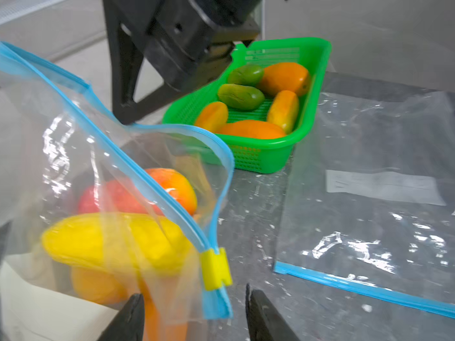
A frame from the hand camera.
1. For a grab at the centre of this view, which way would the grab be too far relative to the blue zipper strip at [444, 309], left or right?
Left
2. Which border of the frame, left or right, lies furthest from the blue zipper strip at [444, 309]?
Left
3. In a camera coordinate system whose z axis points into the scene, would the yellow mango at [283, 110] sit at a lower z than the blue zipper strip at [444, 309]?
No
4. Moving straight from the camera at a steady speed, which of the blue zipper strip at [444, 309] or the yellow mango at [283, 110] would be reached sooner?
The blue zipper strip
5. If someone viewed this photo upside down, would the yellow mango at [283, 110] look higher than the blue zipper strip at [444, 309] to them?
No
